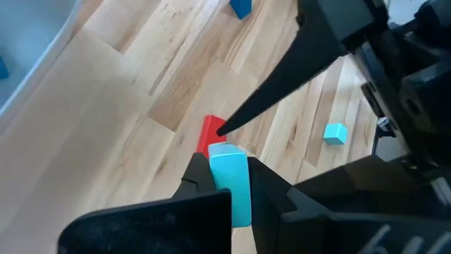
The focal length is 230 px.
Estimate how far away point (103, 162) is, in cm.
22.6
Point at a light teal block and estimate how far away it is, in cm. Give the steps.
Pixel: (335, 131)
Opposite edges: (335, 123), (335, 144)
Apparent span = 144 - 123 = 21 px
Actual span ~ 3.8 cm
Depth = focal length * actual span / apparent span = 230 * 3.8 / 21 = 41.6 cm
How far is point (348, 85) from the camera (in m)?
0.496
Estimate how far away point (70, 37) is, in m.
0.216
